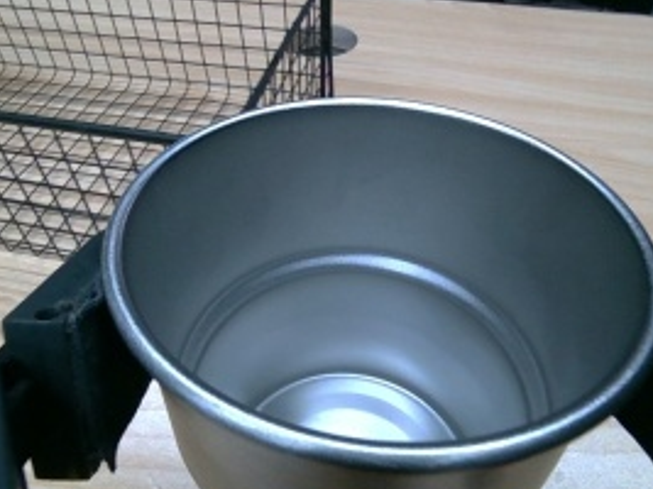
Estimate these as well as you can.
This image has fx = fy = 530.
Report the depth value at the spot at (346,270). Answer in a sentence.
In this image, the depth of the spot at (346,270) is roughly 11.8 cm.
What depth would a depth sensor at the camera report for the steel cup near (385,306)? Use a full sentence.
The camera's distance to the steel cup near (385,306) comes out to 12.0 cm.
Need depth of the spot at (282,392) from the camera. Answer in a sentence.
The camera is separated from the spot at (282,392) by 12.4 cm.
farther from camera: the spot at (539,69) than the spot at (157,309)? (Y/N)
Y.
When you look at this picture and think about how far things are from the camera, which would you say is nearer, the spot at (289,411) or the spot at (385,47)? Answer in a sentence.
For the spot at (289,411) versus the spot at (385,47), closer to the camera is the spot at (289,411).
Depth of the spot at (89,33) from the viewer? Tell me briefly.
The spot at (89,33) sits 37.6 cm from the camera.
